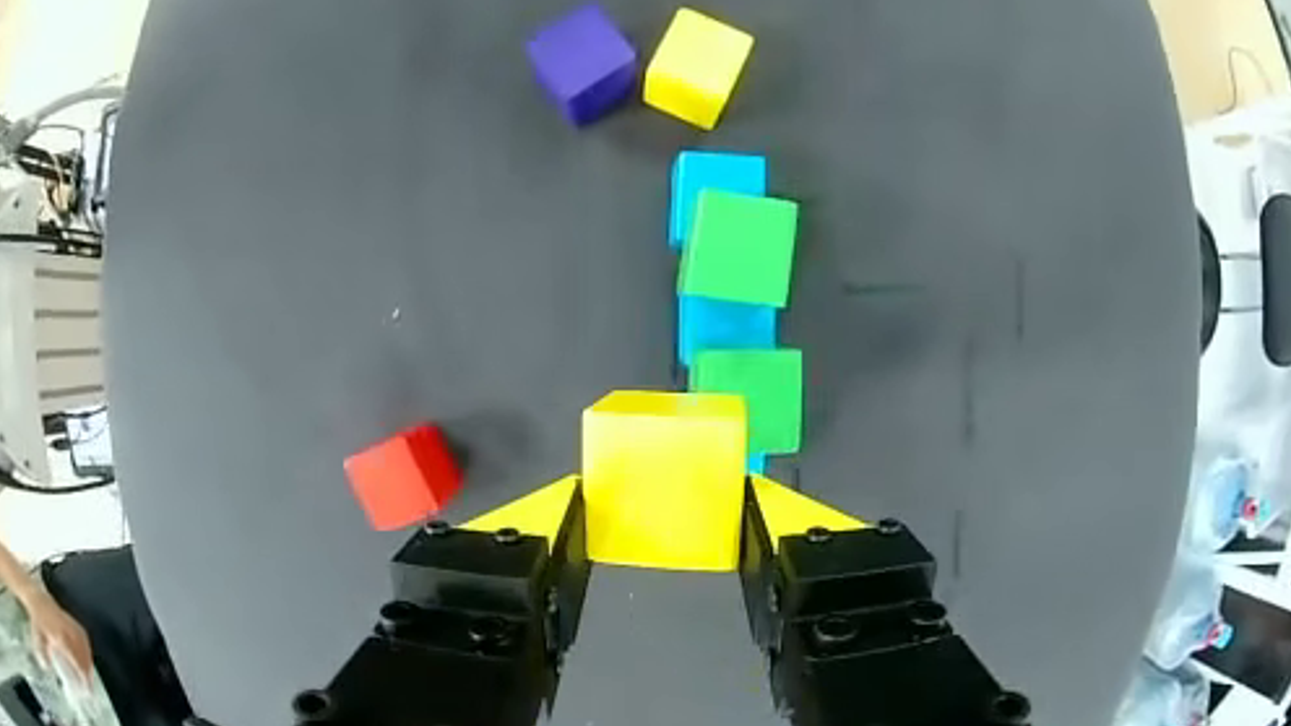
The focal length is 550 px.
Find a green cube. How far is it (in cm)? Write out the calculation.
Location: (737, 251)
Edge pixels: (731, 301), (746, 196)
Span in the image = √((746 - 731)² + (301 - 196)²) = 106 px
True span ≈ 3.0 cm
Depth = focal length × true span / span in the image = 550 × 3.0 / 106 = 15.6 cm
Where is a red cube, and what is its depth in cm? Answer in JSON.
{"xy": [402, 477], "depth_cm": 16.7}
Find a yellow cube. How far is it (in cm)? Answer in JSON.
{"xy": [698, 61], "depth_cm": 18.3}
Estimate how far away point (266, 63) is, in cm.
19.6
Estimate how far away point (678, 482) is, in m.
0.095
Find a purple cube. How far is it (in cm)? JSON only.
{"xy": [581, 55], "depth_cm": 18.1}
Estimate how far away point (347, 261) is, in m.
0.197
